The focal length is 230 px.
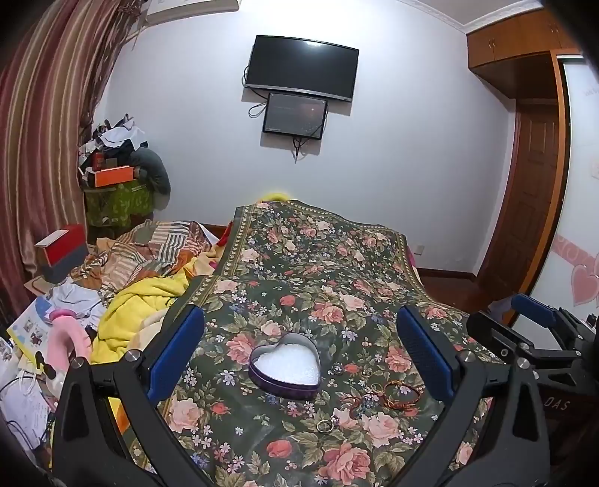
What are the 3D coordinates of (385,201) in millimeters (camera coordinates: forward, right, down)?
(1682, 658, -307)

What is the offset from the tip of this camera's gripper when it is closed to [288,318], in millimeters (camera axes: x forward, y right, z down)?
(256, -21, 100)

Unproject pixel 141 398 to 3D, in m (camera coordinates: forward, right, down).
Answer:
(0.043, -0.047, 0.046)

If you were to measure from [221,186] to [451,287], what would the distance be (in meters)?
2.219

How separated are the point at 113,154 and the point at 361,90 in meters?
1.754

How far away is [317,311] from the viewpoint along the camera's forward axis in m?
0.398

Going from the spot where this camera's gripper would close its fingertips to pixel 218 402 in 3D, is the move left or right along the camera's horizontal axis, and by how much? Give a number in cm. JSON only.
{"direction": "left", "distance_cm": 10.3}

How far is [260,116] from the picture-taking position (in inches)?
55.50

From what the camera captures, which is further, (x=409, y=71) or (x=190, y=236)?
(x=409, y=71)

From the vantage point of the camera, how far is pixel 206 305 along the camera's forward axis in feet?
1.242

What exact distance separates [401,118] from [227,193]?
1.430 m

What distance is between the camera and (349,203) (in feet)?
5.510

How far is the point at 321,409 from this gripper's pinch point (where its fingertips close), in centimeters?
21.7

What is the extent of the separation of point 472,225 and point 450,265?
461 millimetres

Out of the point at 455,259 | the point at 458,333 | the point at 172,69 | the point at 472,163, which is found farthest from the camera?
the point at 455,259

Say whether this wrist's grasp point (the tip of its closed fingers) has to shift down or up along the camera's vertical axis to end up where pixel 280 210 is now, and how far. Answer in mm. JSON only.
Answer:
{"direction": "up", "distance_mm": 154}

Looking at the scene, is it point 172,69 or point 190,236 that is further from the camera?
point 172,69

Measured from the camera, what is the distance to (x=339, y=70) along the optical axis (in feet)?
4.070

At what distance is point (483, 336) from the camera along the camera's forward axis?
0.102 meters

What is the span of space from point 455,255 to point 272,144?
1967 millimetres

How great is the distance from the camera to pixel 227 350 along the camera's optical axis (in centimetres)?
30.2

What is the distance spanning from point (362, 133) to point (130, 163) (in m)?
1.619

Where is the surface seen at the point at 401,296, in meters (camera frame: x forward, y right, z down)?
(0.687, 0.330, 0.178)

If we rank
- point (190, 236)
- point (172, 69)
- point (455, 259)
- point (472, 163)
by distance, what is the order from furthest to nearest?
1. point (455, 259)
2. point (472, 163)
3. point (172, 69)
4. point (190, 236)

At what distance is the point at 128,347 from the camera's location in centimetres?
27.9

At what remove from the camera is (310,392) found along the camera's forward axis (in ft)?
0.811

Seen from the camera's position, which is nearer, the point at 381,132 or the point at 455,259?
the point at 381,132
